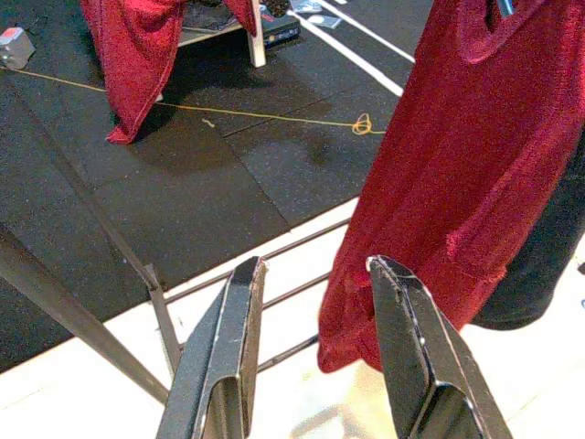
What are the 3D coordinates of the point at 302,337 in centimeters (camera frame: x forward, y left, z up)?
(85.4, -1.9, -27.3)

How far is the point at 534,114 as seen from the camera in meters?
0.206

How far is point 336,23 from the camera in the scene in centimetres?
165.9

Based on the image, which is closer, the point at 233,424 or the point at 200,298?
the point at 233,424

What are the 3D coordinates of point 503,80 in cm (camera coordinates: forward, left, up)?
(22.1, -12.6, 8.4)

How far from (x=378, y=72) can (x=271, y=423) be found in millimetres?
1263

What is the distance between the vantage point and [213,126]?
126.1cm

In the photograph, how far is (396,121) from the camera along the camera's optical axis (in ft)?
1.130

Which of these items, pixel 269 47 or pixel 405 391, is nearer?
pixel 405 391

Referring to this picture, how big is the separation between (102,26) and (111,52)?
72 mm

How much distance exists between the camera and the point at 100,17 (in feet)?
3.543

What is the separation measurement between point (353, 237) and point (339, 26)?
59.11 inches

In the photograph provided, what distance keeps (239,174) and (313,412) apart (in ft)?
2.244

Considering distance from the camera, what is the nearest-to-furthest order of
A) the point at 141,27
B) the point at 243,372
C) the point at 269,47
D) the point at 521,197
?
the point at 243,372 → the point at 521,197 → the point at 141,27 → the point at 269,47

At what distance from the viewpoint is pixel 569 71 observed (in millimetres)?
176

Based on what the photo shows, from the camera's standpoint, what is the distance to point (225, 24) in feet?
4.245

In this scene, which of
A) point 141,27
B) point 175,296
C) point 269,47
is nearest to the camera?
point 175,296

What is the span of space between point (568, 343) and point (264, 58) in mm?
1345

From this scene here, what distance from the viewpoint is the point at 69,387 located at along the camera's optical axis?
78.2cm

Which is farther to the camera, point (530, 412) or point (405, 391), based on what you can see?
point (530, 412)

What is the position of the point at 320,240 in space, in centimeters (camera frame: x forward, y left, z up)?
(100.8, -7.2, -6.0)

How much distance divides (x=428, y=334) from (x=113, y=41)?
125.1 cm

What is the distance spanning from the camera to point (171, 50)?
107.1 centimetres
